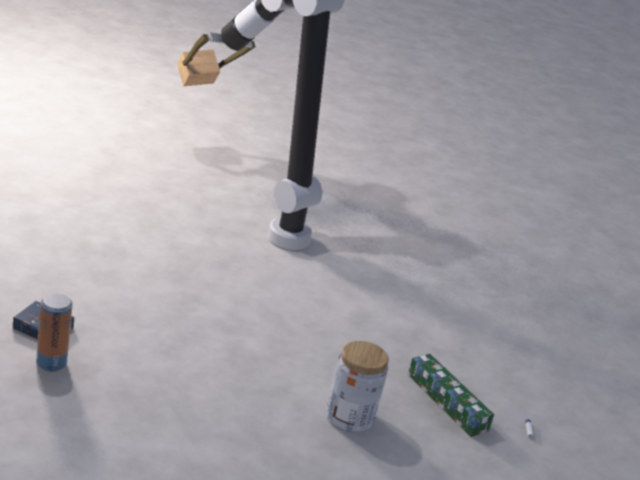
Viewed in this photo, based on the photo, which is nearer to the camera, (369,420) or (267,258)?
(369,420)

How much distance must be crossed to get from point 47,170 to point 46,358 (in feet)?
2.447

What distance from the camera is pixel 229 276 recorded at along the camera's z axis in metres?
2.348

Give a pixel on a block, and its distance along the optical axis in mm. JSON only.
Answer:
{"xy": [199, 68], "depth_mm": 2591}

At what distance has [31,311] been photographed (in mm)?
2070

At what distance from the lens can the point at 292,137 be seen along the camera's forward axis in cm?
239.8

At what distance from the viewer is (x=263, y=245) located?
97.72 inches

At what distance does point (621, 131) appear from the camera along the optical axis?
347.6 cm

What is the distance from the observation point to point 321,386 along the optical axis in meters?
2.083

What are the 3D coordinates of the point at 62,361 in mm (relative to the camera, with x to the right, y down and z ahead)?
(-447, 211, 1971)

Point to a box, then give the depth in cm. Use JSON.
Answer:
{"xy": [451, 395], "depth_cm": 206.4}

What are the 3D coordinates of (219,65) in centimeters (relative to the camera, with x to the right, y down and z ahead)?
(-23.4, -40.6, 264.0)

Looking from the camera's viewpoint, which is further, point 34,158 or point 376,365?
point 34,158

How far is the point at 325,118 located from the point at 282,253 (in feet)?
2.528

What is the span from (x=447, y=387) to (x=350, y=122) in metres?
1.230

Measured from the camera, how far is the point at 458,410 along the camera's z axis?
2053 mm

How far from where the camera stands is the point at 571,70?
3882mm

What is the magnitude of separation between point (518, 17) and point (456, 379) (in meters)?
2.499

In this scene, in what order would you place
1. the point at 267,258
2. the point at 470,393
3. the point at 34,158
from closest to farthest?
1. the point at 470,393
2. the point at 267,258
3. the point at 34,158
